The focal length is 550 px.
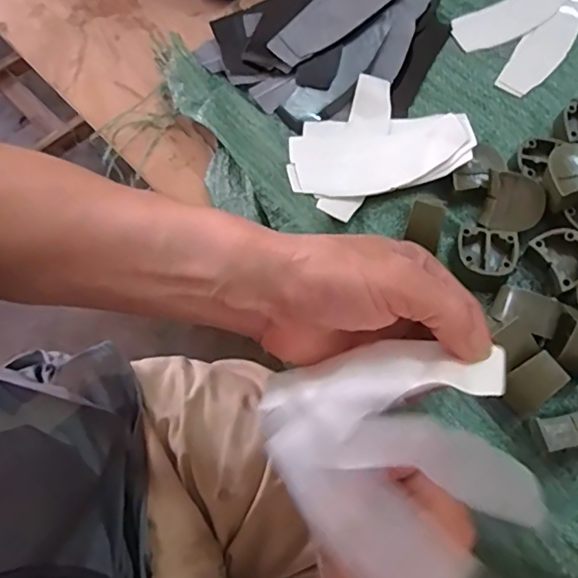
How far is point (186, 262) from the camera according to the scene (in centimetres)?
29.2

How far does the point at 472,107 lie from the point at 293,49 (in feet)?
0.525

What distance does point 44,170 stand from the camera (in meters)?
0.323

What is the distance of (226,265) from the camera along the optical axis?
282mm

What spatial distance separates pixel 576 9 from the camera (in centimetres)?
47.1

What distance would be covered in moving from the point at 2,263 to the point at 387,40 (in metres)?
0.337

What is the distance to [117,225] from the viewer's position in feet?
1.005

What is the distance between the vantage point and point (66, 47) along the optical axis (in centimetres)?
50.7

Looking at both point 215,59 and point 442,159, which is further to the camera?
point 215,59

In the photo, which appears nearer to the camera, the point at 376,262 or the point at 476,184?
the point at 376,262

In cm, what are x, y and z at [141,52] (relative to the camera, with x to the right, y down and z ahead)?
(-13.1, -21.5, 50.7)

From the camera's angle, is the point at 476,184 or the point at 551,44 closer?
the point at 476,184

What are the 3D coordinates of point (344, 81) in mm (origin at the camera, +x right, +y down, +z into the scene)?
(47, -175, 448)

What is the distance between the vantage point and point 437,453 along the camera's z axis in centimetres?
23.5

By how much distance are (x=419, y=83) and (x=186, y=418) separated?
1.128ft

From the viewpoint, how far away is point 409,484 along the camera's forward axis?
25.8 centimetres

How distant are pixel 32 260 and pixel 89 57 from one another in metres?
0.270

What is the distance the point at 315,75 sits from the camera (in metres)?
0.448

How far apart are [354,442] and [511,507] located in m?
0.075

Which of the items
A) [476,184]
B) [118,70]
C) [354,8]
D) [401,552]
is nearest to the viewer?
[401,552]

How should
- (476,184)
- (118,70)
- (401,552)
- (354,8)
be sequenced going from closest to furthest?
1. (401,552)
2. (476,184)
3. (354,8)
4. (118,70)

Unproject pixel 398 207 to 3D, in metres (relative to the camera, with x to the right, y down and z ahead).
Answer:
(0.087, -0.065, 0.423)

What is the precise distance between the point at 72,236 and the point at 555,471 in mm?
326
